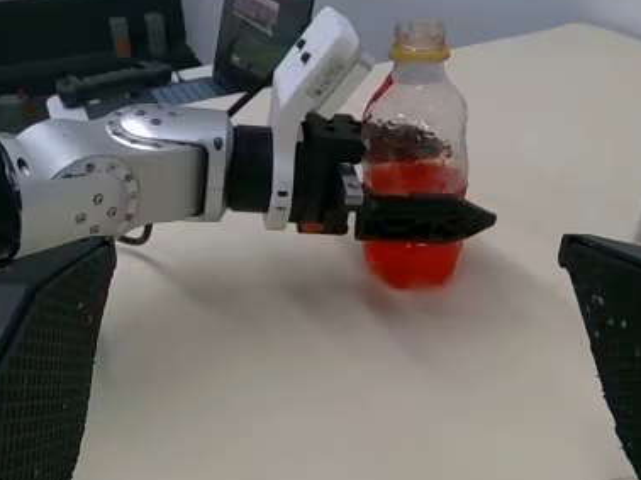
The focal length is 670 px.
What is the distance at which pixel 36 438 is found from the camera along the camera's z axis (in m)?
0.071

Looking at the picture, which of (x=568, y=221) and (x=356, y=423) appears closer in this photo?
(x=356, y=423)

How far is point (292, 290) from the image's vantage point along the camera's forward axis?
41.0 cm

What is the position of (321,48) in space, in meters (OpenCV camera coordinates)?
(0.000, -0.095, 0.325)

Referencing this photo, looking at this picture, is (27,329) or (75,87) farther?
(75,87)

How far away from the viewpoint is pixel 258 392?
1.122ft

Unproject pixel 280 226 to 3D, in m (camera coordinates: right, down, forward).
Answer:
(-0.022, -0.007, 0.369)

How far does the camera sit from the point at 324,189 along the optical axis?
0.364m

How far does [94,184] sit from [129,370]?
0.106 metres

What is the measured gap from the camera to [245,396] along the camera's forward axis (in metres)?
0.341

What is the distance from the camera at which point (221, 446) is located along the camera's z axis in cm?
31.6

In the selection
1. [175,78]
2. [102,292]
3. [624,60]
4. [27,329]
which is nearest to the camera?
[27,329]

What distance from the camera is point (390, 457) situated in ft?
1.018

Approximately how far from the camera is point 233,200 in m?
0.360

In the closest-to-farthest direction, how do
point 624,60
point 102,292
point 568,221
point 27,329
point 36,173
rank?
point 27,329 < point 102,292 < point 36,173 < point 568,221 < point 624,60

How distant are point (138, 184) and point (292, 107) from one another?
87mm

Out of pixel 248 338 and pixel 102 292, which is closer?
pixel 102 292

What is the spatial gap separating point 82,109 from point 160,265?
579 mm

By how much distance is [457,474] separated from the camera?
30.3 cm

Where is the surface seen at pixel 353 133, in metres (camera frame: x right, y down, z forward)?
(0.018, -0.059, 0.367)

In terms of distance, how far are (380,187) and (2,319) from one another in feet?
1.023

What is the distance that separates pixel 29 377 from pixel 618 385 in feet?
0.244
